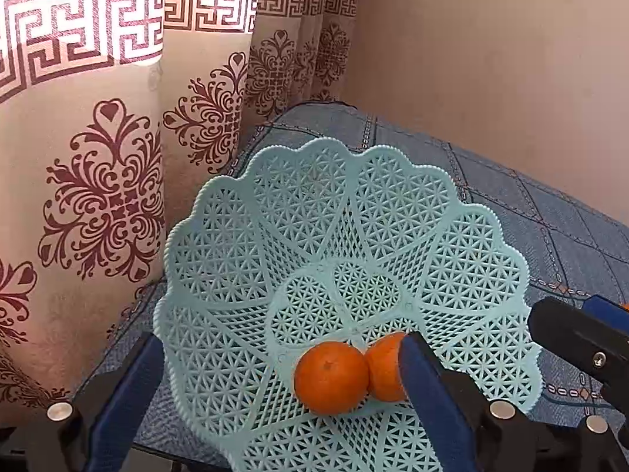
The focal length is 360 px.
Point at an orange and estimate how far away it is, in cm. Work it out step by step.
Pixel: (332, 376)
Opposite edges: (293, 378), (369, 378)
Size in pixels = 369 − 293 = 76 px
Physical size ≈ 3.6 cm
Distance = focal length × physical size / size in pixels = 360 × 3.6 / 76 = 17.1 cm
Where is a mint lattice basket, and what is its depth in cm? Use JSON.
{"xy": [326, 243], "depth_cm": 24.5}
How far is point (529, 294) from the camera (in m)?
0.282
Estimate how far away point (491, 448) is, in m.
0.062
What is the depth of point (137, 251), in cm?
25.9
